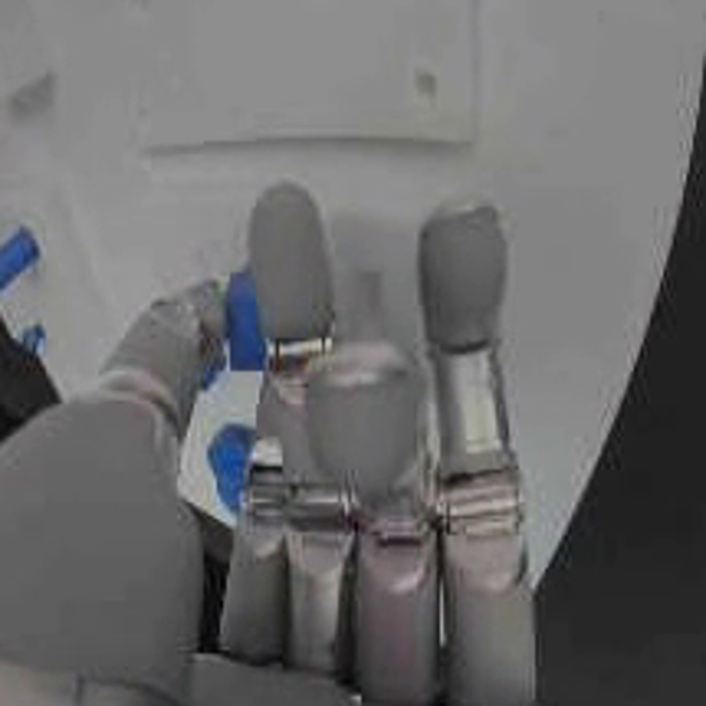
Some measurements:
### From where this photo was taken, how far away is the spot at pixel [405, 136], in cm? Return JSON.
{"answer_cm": 10.6}

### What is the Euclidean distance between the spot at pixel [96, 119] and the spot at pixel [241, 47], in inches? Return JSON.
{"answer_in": 3.0}

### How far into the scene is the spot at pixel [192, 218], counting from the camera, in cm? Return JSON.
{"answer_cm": 15.2}

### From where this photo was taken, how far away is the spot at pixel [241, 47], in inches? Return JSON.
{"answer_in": 4.3}

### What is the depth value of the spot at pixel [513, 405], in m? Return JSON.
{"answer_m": 0.144}

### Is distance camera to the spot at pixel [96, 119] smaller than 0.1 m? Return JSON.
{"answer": false}

